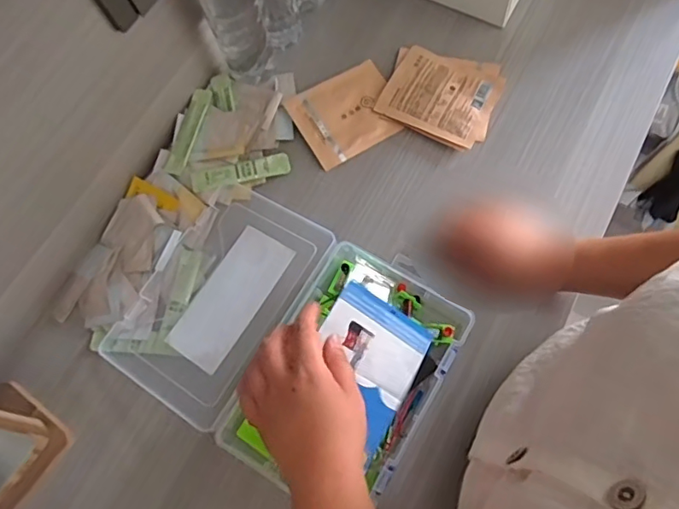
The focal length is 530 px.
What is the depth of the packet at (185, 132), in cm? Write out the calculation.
Opposite edges: (205, 88), (170, 174)
Physical size ≈ 11.0 cm
Apparent size = √((205 − 170)² + (174 − 88)²) = 93 px
Depth = focal length × physical size / apparent size = 530 × 11.0 / 93 = 62.7 cm
